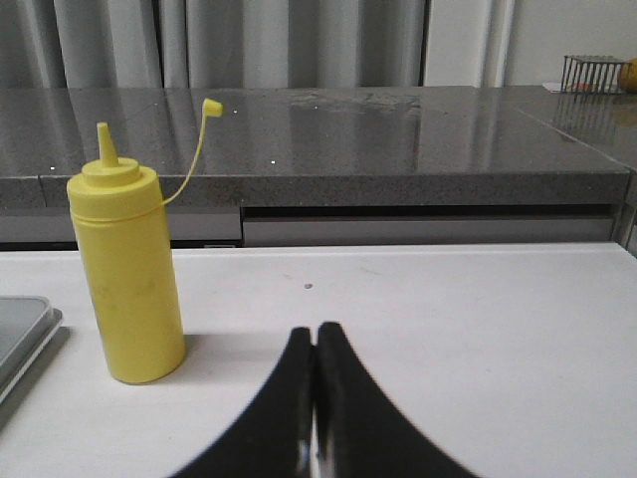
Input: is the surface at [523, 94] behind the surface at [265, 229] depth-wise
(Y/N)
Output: Y
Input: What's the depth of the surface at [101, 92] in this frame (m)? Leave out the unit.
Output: 1.063
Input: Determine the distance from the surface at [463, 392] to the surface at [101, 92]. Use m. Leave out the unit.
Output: 0.985
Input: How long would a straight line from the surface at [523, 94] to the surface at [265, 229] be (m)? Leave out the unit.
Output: 0.683
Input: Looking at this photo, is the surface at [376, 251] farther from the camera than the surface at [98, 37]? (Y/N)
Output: N
